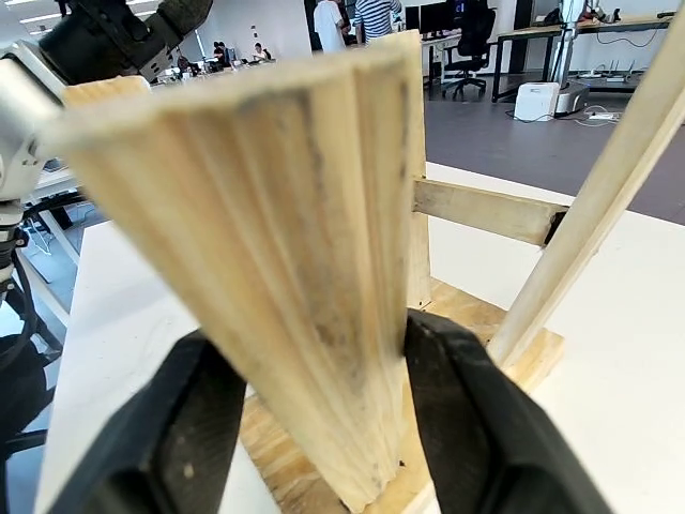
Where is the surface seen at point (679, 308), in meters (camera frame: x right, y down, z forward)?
(0.288, 0.018, 0.269)

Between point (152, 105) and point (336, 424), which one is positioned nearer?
point (152, 105)

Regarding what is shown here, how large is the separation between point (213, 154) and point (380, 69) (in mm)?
29

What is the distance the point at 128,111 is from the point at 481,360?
70 millimetres

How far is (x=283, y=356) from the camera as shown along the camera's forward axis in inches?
2.62

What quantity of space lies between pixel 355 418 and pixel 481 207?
131 mm

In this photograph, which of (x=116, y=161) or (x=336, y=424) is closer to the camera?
(x=116, y=161)

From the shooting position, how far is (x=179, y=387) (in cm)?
6.1

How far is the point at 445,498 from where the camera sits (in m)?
0.069

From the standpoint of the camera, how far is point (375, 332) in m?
0.078

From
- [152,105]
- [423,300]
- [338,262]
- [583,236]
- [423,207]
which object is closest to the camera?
[152,105]

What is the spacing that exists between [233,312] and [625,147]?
0.423ft

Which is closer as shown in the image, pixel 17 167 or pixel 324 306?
pixel 324 306

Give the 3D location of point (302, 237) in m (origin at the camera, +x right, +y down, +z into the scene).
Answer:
(-0.006, -0.009, 0.057)

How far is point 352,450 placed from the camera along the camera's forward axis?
105mm

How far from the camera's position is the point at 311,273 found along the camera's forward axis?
6.1cm

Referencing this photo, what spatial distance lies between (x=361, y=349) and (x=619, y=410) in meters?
0.242

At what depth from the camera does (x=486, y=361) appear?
0.214 ft

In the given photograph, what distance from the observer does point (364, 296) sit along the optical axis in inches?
2.72

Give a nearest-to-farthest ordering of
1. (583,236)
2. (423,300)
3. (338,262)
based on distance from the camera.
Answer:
1. (338,262)
2. (583,236)
3. (423,300)

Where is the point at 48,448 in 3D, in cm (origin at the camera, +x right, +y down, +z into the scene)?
(-24.6, 13.8, 27.3)

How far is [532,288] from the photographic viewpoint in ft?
0.482

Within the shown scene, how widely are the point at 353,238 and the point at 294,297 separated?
0.016 meters
